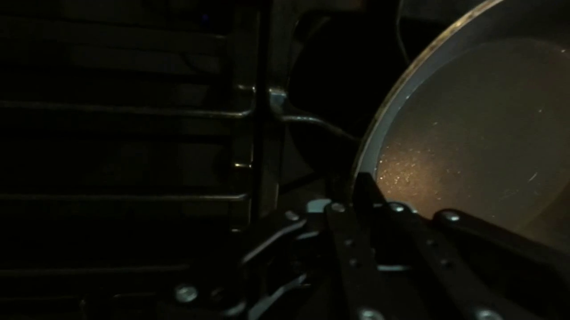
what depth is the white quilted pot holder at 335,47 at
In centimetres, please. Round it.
no white quilted pot holder in view
What depth would a depth sensor at the camera report for the spot at pixel 3,194, in centimetres? Round it.
18
Find the pan. Give the pixel, then the depth in centimetres.
472,120, 18 centimeters
